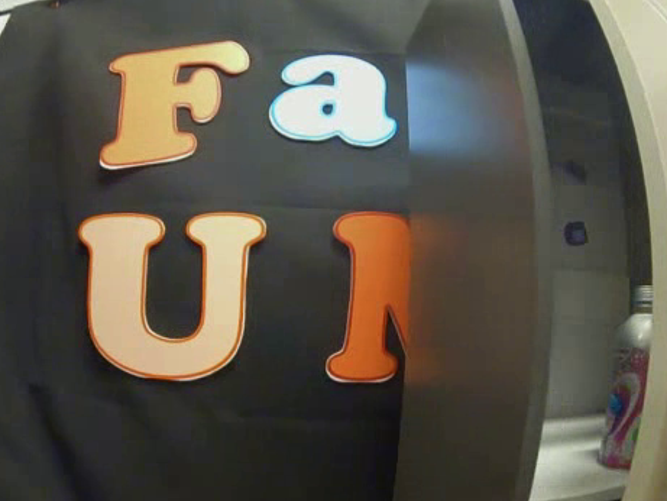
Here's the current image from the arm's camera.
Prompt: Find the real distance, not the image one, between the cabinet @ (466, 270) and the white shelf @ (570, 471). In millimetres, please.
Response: 259 mm.

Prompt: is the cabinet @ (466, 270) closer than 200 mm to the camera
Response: No.

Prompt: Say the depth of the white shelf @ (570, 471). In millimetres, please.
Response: 372 mm.

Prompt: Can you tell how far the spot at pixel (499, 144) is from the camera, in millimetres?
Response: 394 mm.

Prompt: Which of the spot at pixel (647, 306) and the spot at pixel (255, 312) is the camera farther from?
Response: The spot at pixel (255, 312).

